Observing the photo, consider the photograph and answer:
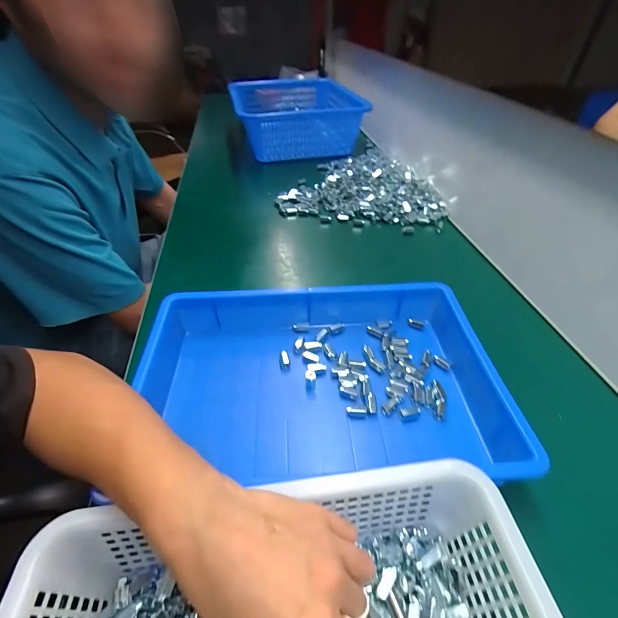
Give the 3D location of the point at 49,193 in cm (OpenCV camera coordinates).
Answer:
(-32.0, -14.2, 41.1)

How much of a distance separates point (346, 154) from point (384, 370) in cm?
74.1

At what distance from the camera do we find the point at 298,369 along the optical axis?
1.361ft

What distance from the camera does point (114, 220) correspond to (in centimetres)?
57.7

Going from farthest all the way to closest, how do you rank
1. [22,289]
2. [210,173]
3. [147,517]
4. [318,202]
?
1. [210,173]
2. [318,202]
3. [22,289]
4. [147,517]

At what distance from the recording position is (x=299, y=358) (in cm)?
42.5

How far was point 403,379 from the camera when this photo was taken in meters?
0.396

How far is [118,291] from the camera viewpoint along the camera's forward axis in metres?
0.513

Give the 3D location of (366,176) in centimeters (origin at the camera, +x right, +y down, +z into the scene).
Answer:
(13.2, -30.5, 76.8)

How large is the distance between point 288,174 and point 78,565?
0.916m

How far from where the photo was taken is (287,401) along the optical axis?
1.272ft

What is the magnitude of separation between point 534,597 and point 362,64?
109.3 centimetres

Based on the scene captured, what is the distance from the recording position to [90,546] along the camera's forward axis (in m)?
0.228

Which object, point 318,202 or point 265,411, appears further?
point 318,202

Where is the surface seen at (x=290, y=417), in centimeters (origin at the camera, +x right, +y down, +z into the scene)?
(-2.0, 12.2, 37.5)

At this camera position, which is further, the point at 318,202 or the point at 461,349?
the point at 318,202

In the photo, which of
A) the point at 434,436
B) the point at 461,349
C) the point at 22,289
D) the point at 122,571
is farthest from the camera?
the point at 22,289

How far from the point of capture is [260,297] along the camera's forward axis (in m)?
0.427

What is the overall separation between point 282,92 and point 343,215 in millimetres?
764

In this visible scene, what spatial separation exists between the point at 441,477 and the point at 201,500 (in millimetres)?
169

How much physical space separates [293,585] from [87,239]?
48.1 centimetres

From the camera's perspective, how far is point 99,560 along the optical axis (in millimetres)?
237

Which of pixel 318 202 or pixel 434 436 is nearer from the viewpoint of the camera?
pixel 434 436
